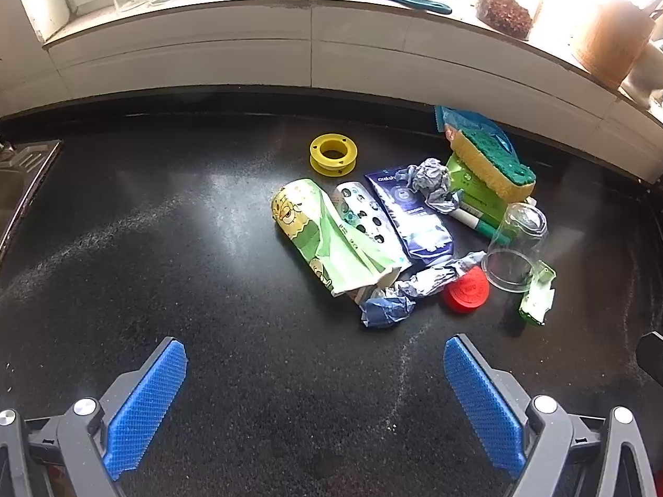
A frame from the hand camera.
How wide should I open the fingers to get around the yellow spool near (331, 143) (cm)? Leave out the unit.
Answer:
5.4
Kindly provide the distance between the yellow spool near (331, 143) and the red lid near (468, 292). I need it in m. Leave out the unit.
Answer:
0.231
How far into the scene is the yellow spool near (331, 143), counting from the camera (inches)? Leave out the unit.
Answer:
14.8
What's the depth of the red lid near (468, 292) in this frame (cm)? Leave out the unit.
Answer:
28.5
